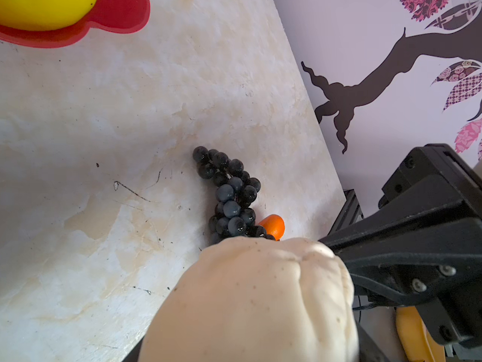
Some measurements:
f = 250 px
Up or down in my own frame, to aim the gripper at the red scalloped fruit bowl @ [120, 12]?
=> In gripper coordinates, the vertical direction toward the red scalloped fruit bowl @ [120, 12] is up.
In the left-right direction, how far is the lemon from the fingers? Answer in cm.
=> For the fingers to line up with the lemon, the hand should shift 12.4 cm to the left.
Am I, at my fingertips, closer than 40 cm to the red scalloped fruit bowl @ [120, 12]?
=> Yes.
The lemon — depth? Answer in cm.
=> The z-distance from the camera to the lemon is 14.3 cm.
